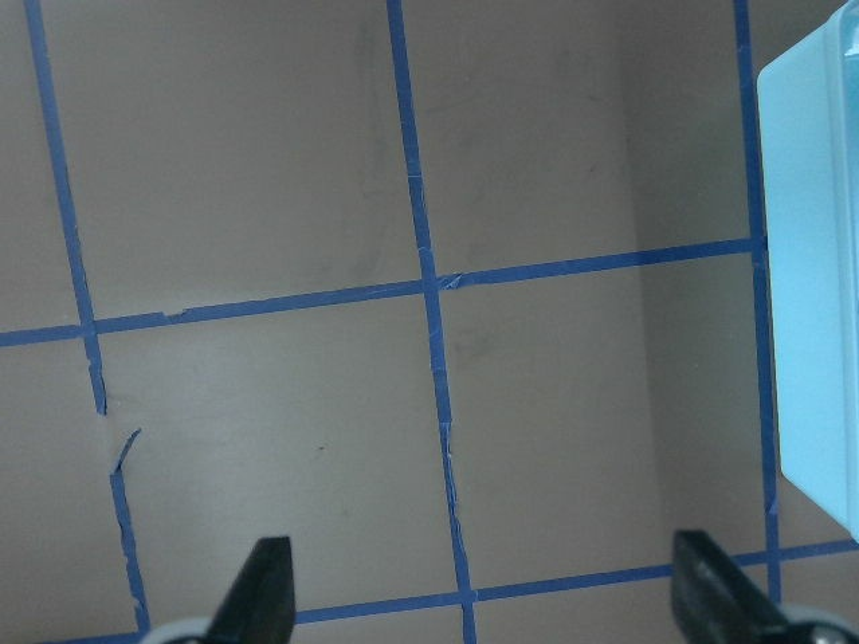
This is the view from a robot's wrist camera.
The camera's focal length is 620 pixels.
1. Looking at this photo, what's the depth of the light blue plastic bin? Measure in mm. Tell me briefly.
I'd say 377 mm.
